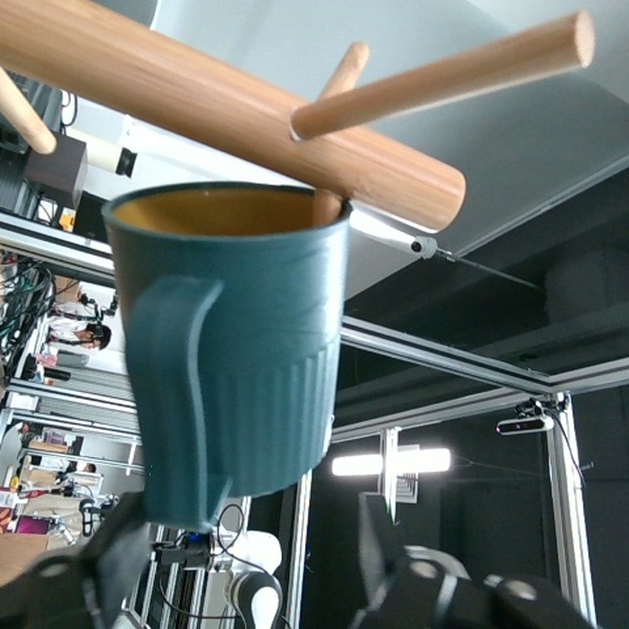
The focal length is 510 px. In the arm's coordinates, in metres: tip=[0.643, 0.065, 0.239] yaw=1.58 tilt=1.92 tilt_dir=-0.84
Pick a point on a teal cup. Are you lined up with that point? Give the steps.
Teal cup: at (229, 282)
Where the gripper would land if it went straight down: (220, 508)
Gap right in the image ≈ 0.053 m
Gap up in the image ≈ -0.046 m, ignoring height (the point only appears above the landing spot because of the viewpoint)
Image right, in the arm's axes = (cos(yaw), sin(yaw)) = (cos(1.58), sin(1.58)) = (-0.009, 1.000)
Image up, in the arm's axes = (-sin(yaw), cos(yaw)) = (-1.000, -0.009)
Move = gap right * image right + gap up * image up = 0.053 * (-0.009, 1.000) + (-0.046) * (-1.000, -0.009) = (0.046, 0.053) m
Target = tip + move = (0.643, 0.065) + (0.046, 0.053) = (0.689, 0.118) m
Length of the move = sqrt(0.046^2 + 0.053^2) = 0.070 m
Lined up (within 0.02 m)? 0.070 >= 0.02, so no
